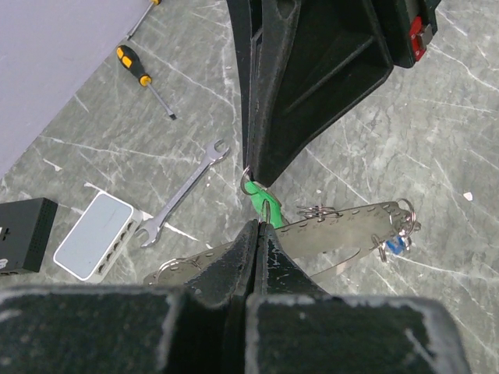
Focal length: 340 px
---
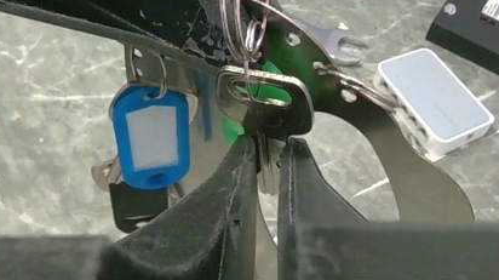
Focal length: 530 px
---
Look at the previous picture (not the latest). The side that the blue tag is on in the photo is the right.
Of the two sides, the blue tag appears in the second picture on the left.
